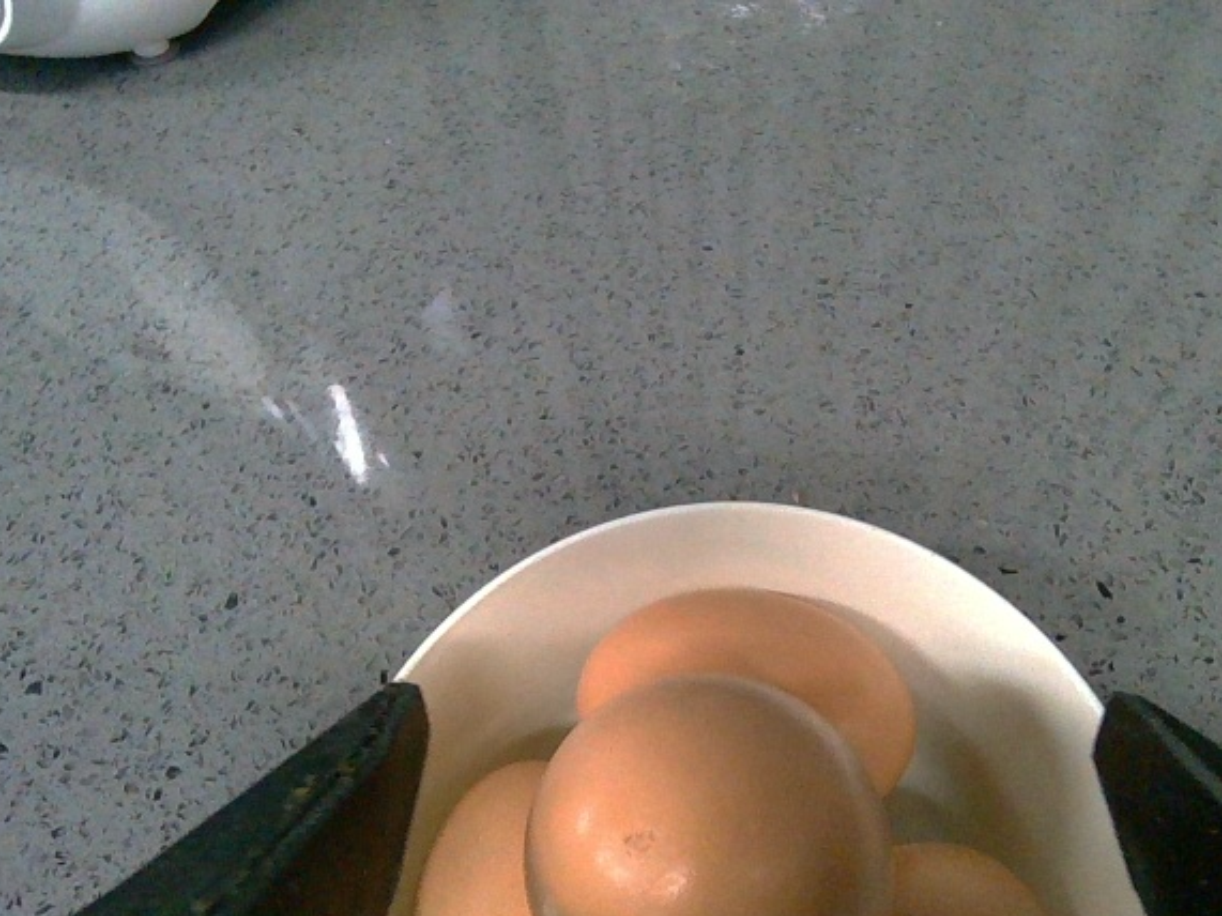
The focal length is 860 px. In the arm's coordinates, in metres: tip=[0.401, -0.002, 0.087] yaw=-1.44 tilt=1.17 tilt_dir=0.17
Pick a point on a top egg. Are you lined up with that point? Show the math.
Top egg: pixel (705, 859)
Spot straight below the gripper: (746, 715)
Gap right in the image ~ -0.005 m
Gap up in the image ~ -0.020 m
Image right, in the arm's axes = (cos(yaw), sin(yaw)) = (cos(-1.44), sin(-1.44)) = (0.130, -0.991)
Image up, in the arm's axes = (-sin(yaw), cos(yaw)) = (0.991, 0.130)
Move = gap right * image right + gap up * image up = -0.005 * (0.130, -0.991) + (-0.020) * (0.991, 0.130) = (-0.020, 0.002) m
New position = tip + move = (0.401, -0.002) + (-0.020, 0.002) = (0.381, 0.000) m
Distance to move = sqrt((-0.020)**2 + 0.002**2) = 0.02010 m
Lined up (within 0.02 m)? 0.02010 >= 0.02, so no
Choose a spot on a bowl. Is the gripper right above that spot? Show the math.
Bowl: pixel (983, 681)
Spot straight below the gripper: (746, 715)
Gap right in the image ~ 0.037 m
Gap up in the image ~ 0.018 m
Image right, in the arm's axes = (cos(yaw), sin(yaw)) = (cos(-1.44), sin(-1.44)) = (0.130, -0.991)
Image up, in the arm's axes = (-sin(yaw), cos(yaw)) = (0.991, 0.130)
Move = gap right * image right + gap up * image up = 0.037 * (0.130, -0.991) + 0.018 * (0.991, 0.130) = (0.023, -0.034) m
New position = tip + move = (0.401, -0.002) + (0.023, -0.034) = (0.424, -0.036) m
Distance to move = sqrt(0.023**2 + (-0.034)**2) = 0.041 m
Lined up (within 0.02 m)? 0.041 >= 0.02, so no
